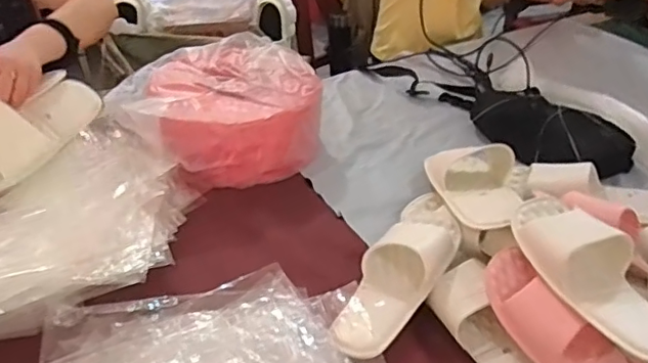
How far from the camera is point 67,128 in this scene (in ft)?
2.84

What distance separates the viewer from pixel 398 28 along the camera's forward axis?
132.6 centimetres

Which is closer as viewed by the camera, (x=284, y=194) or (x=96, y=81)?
(x=284, y=194)

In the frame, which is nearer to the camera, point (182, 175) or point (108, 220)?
point (108, 220)

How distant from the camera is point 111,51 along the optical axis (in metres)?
1.28

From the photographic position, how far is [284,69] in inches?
36.16

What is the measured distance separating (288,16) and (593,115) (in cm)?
69.1

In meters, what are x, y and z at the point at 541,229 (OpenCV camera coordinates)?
(0.245, 0.054, 0.657)

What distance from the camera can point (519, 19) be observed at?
178.6cm

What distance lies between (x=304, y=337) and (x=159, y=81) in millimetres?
505

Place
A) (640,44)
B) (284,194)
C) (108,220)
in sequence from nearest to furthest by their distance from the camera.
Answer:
(108,220) → (284,194) → (640,44)

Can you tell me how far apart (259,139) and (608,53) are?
789 mm

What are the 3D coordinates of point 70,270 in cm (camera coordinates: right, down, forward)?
(-29.2, 10.2, 65.5)

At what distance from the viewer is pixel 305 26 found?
150.4cm

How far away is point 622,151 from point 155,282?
0.71m

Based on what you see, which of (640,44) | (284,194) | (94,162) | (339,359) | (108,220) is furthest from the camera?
(640,44)

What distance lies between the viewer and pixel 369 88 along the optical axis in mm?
1091

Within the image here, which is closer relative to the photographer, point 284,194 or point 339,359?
point 339,359

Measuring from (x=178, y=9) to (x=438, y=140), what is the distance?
2.650 ft

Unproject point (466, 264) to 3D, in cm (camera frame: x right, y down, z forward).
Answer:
(17.3, 10.1, 70.5)

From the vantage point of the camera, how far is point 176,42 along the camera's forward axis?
133.8 centimetres

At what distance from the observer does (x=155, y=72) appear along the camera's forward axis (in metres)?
0.93

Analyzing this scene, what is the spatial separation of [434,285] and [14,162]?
0.60 metres
